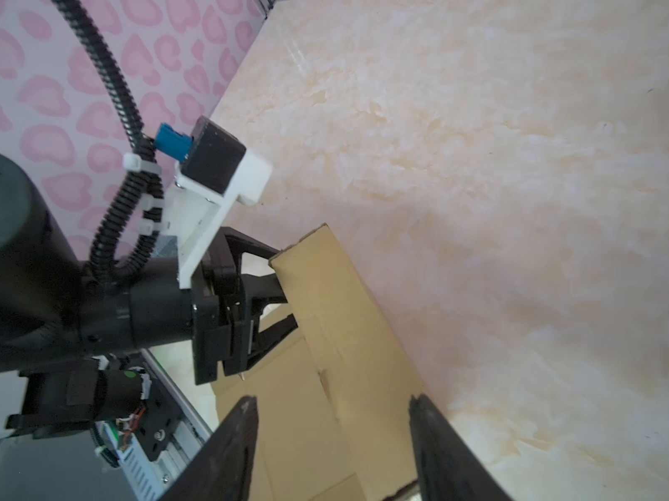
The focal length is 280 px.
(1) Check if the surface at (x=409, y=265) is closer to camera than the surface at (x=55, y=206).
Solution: Yes.
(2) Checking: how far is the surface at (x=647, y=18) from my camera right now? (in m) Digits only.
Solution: 0.300
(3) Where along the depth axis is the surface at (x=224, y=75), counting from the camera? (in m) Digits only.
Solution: 0.685
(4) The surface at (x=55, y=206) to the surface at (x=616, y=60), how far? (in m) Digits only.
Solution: 0.865
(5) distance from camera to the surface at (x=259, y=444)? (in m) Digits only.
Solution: 0.300
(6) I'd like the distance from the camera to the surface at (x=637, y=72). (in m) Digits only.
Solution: 0.288
